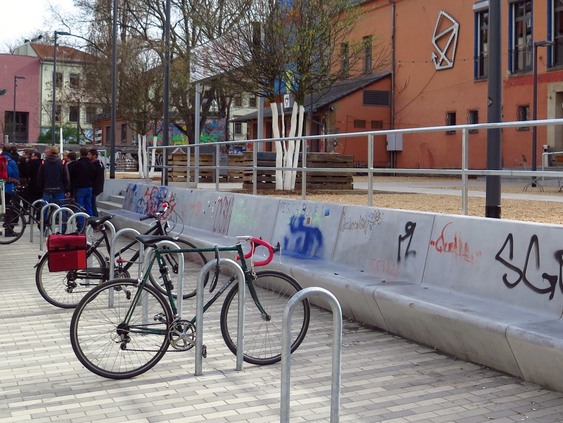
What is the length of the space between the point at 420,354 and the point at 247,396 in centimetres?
181

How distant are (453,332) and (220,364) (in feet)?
6.21

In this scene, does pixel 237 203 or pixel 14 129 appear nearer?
pixel 237 203

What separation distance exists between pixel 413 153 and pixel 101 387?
678 cm

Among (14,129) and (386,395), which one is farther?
(14,129)

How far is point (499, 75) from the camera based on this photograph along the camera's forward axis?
8975mm

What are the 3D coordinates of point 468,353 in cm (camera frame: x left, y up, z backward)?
(-149, -113, -605)

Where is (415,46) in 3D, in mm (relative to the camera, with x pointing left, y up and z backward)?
(-6306, 7766, -35685)

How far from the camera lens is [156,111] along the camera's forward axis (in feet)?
112

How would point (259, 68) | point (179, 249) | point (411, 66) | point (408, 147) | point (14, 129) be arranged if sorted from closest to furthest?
1. point (179, 249)
2. point (408, 147)
3. point (259, 68)
4. point (411, 66)
5. point (14, 129)

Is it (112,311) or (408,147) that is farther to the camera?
(408,147)

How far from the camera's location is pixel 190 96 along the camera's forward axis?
3469cm

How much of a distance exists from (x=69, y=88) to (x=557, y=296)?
53.9 metres

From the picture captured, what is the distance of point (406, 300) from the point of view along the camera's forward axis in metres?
6.66

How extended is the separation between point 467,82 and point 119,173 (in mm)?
22781

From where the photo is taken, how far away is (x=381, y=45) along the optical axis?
3684 cm

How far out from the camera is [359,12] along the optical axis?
19755 mm

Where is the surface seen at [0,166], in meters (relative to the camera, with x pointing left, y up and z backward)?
(6.10, 0.97, -16.24)

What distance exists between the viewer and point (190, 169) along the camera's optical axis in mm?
17316

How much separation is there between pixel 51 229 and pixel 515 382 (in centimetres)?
878

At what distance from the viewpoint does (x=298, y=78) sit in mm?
19031

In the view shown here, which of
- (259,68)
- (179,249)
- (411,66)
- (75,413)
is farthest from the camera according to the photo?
(411,66)

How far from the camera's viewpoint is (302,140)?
1128 centimetres
